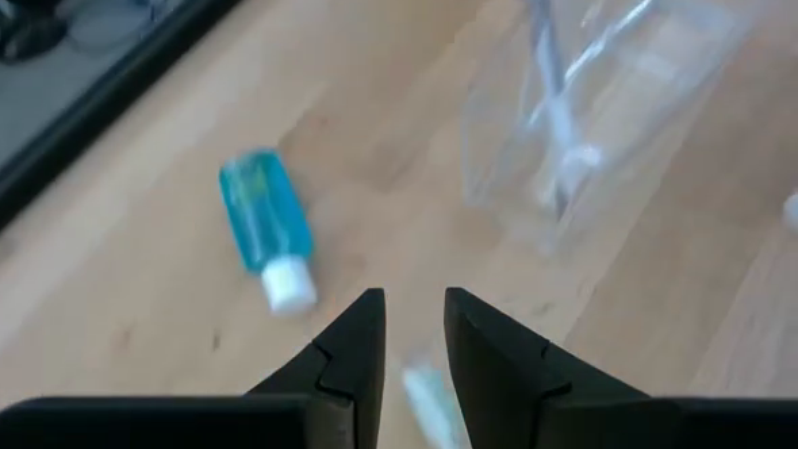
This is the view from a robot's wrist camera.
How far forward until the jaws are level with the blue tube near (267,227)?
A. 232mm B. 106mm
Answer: B
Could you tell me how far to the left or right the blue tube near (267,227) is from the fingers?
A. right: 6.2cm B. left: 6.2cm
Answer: B
